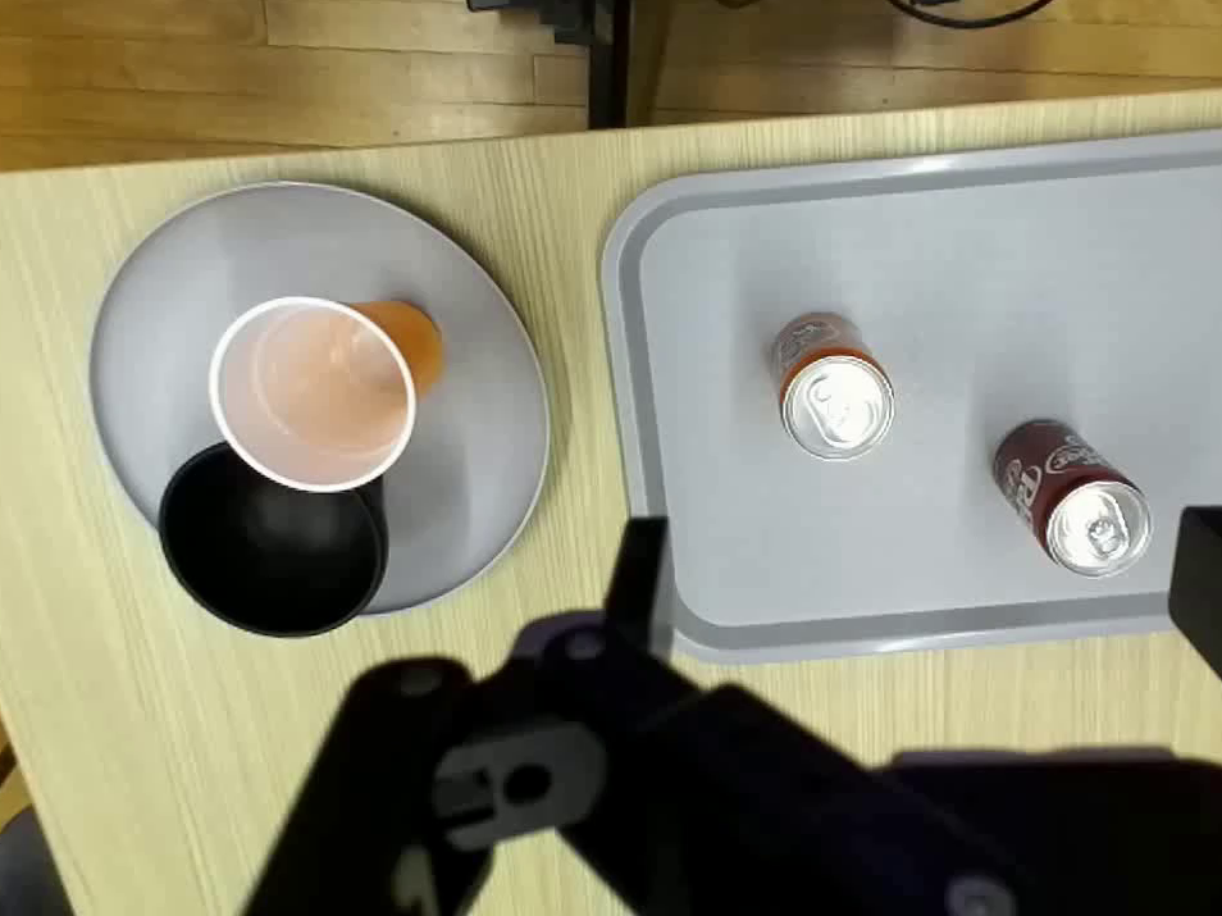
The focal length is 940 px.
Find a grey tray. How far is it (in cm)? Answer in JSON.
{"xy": [1083, 283], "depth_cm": 54.3}
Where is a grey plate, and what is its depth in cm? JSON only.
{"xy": [274, 238], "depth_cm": 52.8}
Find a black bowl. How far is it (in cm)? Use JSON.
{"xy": [274, 548], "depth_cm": 54.4}
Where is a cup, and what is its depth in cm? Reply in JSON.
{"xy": [325, 367], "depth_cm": 51.1}
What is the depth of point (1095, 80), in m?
1.319
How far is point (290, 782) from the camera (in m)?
0.645
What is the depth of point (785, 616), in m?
0.610
